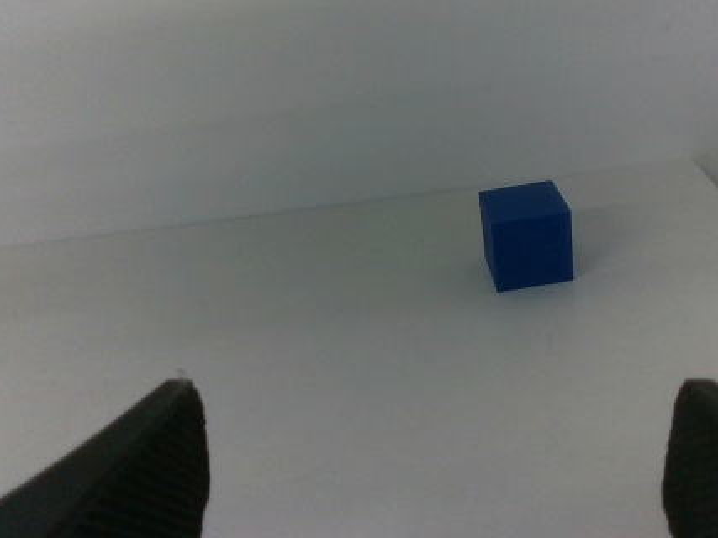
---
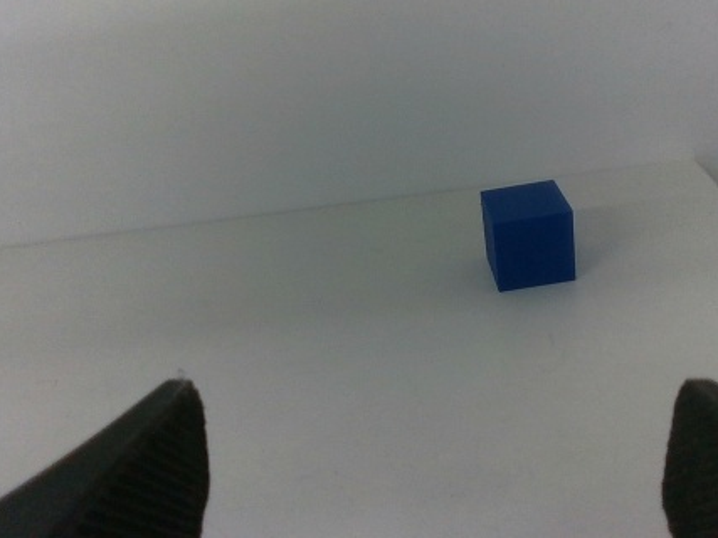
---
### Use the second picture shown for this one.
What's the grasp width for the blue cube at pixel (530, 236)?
55 millimetres

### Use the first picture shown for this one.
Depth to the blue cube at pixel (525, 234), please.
469 millimetres

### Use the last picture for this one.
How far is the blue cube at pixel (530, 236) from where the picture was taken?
471 millimetres

